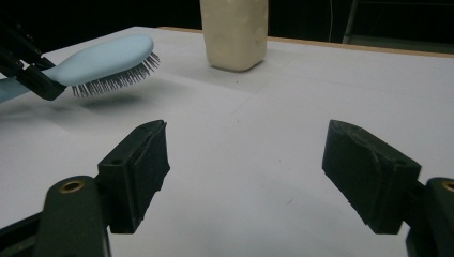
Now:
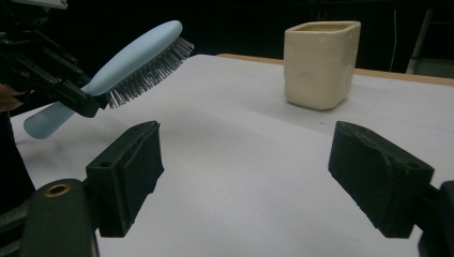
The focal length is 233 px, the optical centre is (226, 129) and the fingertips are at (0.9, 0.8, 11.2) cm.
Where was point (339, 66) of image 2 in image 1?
[249, 28]
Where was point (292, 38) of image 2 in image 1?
[206, 0]
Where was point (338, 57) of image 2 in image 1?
[246, 18]
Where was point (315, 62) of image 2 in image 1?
[227, 24]
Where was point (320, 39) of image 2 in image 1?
[228, 0]
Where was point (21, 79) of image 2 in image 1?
out of view
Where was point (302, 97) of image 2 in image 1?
[222, 61]
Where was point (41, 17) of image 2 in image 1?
out of view
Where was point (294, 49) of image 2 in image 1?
[209, 12]
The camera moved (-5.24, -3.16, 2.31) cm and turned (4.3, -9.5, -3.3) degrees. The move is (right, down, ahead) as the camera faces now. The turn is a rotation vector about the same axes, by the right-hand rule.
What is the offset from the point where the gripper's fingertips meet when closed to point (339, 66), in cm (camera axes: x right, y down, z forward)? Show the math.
Same point in image 1: (249, 28)
Lens distortion: small
With the camera's turn undone = (249, 28) rotated by (-4.3, 9.5, 3.3) degrees = (293, 48)
Parallax in x = 293 - 339 = -46 px
Pixels from centre = 293 - 226 = 67 px
Depth = (focal length * move right - pixels from centre * move ahead) / parallax = (233 * (-5.24) - 67 * 2.31) / (-46) = (-1220.92 - 154.77) / (-46) = -1375.69 / (-46) = 29.9 cm
Right of the camera: about 14.8 cm
Down from the camera: about -8.1 cm
From the fingertips = (right, down, depth) - fingertips = (14.8, -8.1, 29.9) - (0.9, 0.8, 11.2) = (13.9, -8.9, 18.7) cm
Between the fingers? no
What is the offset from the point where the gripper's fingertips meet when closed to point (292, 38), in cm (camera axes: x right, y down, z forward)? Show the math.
Same point in image 1: (206, 0)
Lens distortion: small
With the camera's turn undone = (206, 0) rotated by (-4.3, 9.5, 3.3) degrees = (251, 22)
Parallax in x = 251 - 292 = -41 px
Pixels from centre = 251 - 226 = 25 px
Depth = (focal length * move right - pixels from centre * move ahead) / parallax = (233 * (-5.24) - 25 * 2.31) / (-41) = (-1220.92 - 57.75) / (-41) = -1278.67 / (-41) = 31.2 cm
Right of the camera: about 9.0 cm
Down from the camera: about -12.3 cm
From the fingertips = (right, down, depth) - fingertips = (9.0, -12.3, 31.2) - (0.9, 0.8, 11.2) = (8.1, -13.1, 20.0) cm
Between the fingers? no
